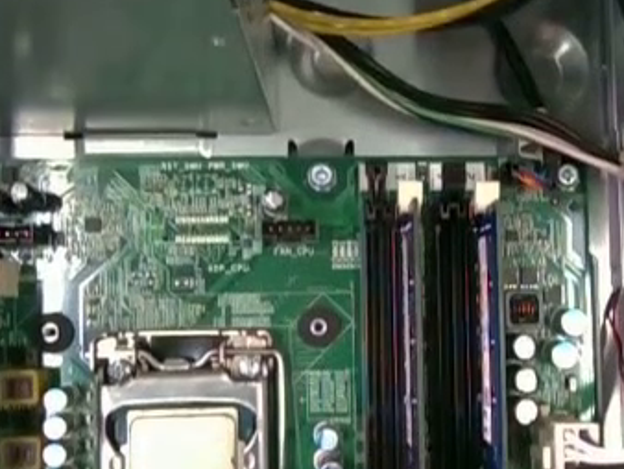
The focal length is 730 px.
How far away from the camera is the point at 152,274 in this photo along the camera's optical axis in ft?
0.704

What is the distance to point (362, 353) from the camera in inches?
8.22

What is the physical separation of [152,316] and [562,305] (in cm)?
11.9

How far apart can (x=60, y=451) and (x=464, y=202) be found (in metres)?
0.130

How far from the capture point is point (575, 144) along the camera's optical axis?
0.205 metres

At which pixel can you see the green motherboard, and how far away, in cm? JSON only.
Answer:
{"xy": [335, 220], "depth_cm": 21.5}

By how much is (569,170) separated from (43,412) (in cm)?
16.6

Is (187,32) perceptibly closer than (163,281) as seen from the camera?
Yes

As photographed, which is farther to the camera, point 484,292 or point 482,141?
point 482,141

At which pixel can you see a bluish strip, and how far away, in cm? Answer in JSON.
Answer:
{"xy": [484, 381], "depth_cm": 19.2}

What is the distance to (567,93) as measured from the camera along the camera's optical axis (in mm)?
227

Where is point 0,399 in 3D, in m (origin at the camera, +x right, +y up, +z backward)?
(-0.084, -0.045, -0.203)

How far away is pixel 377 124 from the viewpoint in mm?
226

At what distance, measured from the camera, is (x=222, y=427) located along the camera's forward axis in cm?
20.3

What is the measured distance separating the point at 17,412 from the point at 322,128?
0.120 m

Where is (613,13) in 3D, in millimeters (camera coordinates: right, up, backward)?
(95, 70, -226)

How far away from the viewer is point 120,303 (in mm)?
214

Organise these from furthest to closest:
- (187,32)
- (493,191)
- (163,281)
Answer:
(163,281)
(493,191)
(187,32)

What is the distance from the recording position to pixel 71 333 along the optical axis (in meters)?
0.212

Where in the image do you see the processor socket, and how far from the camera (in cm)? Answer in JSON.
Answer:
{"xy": [181, 462], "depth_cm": 20.2}
